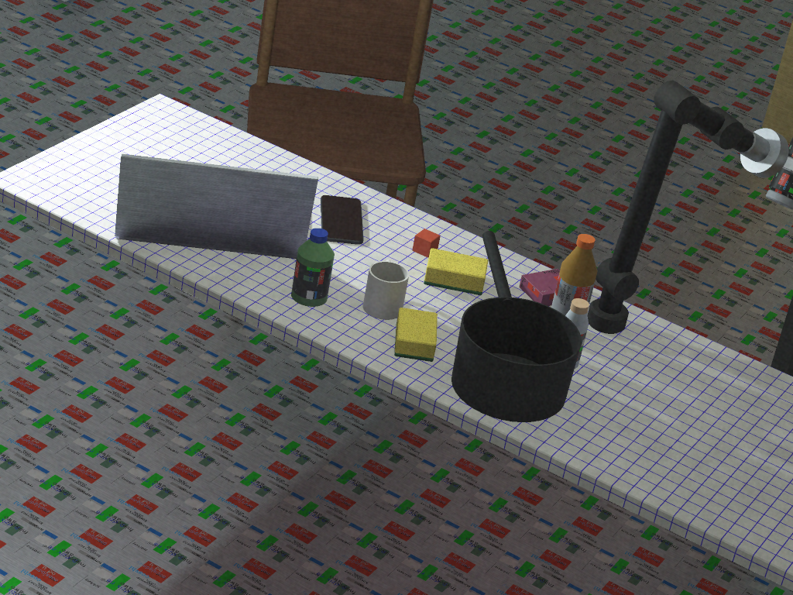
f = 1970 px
The range from the camera to the pot at pixel 514,342 is 334 centimeters.
Of the pair pixel 186,510 and the sponge at pixel 416,335, the one farther out is pixel 186,510.
Comparing pixel 246,139 with the mug at pixel 386,290, the nearer to the camera is the mug at pixel 386,290.
Pixel 343,163 appears at a camera distance of 477 centimeters.
The z-distance from the camera to the bottle at pixel 313,269 is 336 centimeters.
Taking depth into account, the pot at pixel 514,342 and the mug at pixel 386,290 are 24 centimeters apart.
Seen from the camera, pixel 649,149 lies at a depth of 332 centimeters.
The z-distance from the camera to pixel 642,228 is 338 centimeters.
